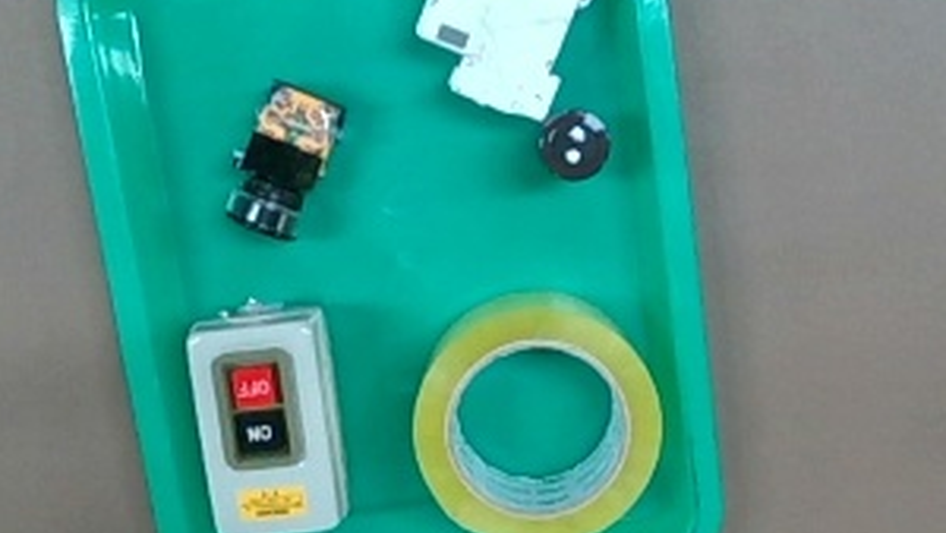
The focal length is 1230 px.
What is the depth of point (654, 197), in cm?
55.4
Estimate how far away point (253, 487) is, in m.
0.539
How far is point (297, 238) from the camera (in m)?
0.570
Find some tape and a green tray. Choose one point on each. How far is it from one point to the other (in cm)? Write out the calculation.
Tape: pixel (506, 509), depth ≈ 55.2 cm
Green tray: pixel (190, 7), depth ≈ 55.1 cm
Gap in the image plane ≈ 26.7 cm
Depth gap = 55.2 − 55.1 = 0.1 cm
Straight-line distance = √(gap in the image plane² + depth gap²) = √(26.7² + 0.1²) = 26.7 cm
